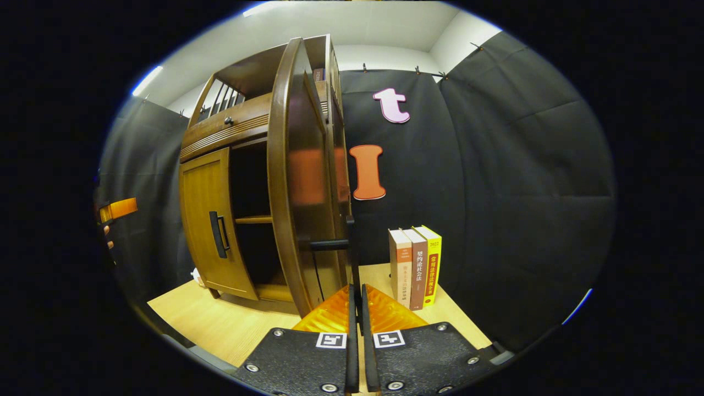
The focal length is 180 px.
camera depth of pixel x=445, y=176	88.2 centimetres
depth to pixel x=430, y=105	88.6 centimetres
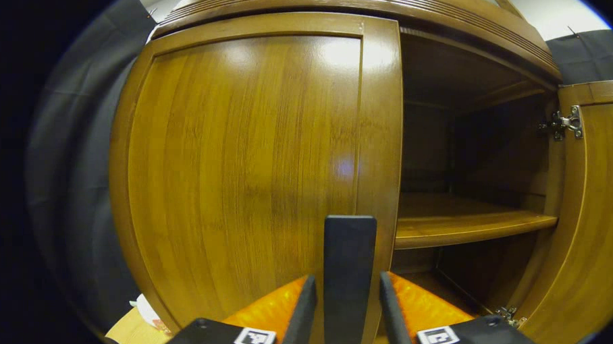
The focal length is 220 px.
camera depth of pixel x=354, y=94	14.4 centimetres
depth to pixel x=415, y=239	15.4 centimetres
